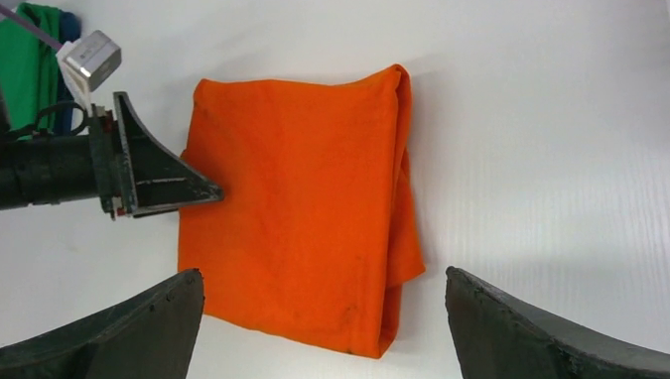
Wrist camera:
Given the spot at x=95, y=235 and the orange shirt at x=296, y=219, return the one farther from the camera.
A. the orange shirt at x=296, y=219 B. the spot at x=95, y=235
B
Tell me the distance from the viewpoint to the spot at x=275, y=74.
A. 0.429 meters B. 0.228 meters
A
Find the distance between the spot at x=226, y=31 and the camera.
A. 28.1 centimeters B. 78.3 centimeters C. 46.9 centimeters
C
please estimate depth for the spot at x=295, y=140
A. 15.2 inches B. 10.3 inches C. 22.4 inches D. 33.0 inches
A
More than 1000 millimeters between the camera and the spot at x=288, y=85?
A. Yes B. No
B
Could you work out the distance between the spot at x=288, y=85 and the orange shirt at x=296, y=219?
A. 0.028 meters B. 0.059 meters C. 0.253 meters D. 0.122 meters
D
